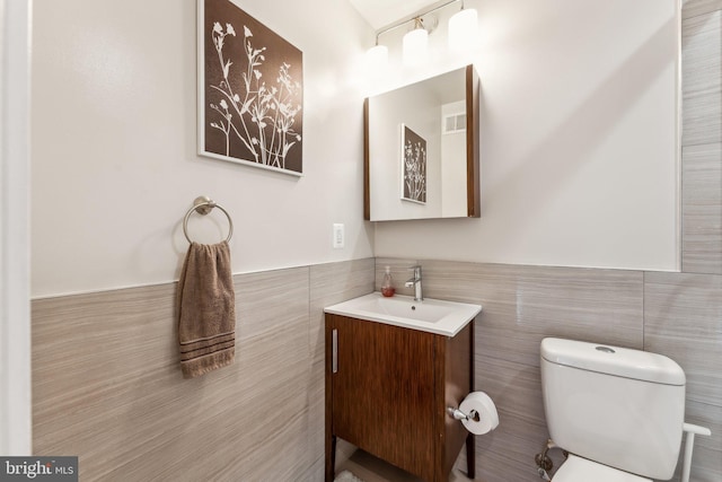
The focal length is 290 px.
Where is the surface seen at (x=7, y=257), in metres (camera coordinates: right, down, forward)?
(-0.50, 0.02, 0.41)

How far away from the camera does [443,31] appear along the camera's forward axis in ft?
5.01

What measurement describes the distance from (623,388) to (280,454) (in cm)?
128

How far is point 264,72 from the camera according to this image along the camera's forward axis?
1066 millimetres

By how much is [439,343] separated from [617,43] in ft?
4.48

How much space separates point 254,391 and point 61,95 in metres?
1.02

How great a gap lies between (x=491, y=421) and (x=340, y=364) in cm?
66

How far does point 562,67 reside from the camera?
124cm

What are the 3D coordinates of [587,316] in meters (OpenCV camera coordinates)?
(0.93, 0.31, 1.17)

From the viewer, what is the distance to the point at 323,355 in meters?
1.36

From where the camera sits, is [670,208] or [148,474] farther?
[670,208]

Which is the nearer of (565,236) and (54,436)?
(54,436)

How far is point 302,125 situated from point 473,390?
149cm

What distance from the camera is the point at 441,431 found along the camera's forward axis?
1.09 metres

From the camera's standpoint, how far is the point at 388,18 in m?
1.67

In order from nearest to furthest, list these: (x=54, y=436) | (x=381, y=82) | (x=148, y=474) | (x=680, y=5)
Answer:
1. (x=54, y=436)
2. (x=148, y=474)
3. (x=680, y=5)
4. (x=381, y=82)

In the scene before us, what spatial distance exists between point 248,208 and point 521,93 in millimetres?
1314

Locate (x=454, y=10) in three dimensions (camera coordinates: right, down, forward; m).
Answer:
(0.49, -1.20, 1.50)

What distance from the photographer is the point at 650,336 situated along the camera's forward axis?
1.07m

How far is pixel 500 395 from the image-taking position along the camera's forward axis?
1.34 meters

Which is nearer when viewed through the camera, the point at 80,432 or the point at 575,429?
the point at 80,432

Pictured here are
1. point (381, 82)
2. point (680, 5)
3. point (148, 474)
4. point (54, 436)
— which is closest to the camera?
point (54, 436)

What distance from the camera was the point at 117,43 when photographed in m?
0.74
